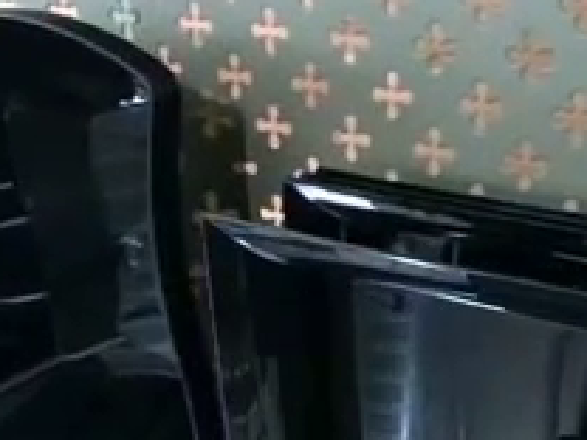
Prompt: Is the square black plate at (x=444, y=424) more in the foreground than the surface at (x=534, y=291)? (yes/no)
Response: No.

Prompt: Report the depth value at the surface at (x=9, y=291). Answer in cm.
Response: 19.6 cm.

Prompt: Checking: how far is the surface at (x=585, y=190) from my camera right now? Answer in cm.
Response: 13.1 cm.

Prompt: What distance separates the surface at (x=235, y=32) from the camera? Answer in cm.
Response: 16.6 cm.

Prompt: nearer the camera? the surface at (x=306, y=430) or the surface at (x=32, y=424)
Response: The surface at (x=306, y=430).

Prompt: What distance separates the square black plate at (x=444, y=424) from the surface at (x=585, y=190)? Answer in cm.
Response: 4.1 cm.

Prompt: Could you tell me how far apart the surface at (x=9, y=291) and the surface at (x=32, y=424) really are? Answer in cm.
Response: 2.6 cm.

